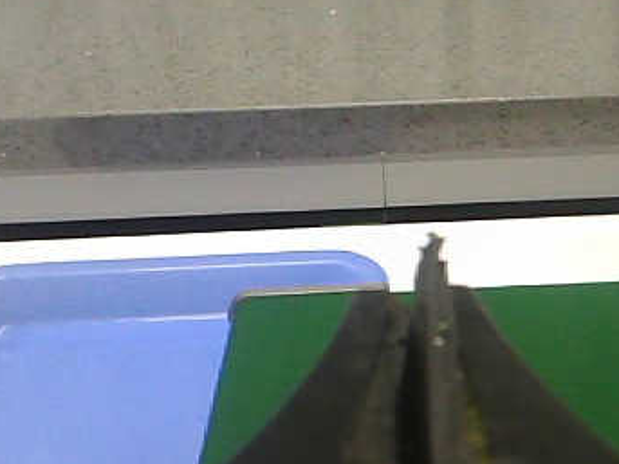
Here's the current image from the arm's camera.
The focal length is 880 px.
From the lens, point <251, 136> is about 60.4 cm away.
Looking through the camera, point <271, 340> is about 43.3 cm away.
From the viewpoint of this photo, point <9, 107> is 62.1 cm away.
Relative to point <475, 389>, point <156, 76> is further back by 56.4 cm.
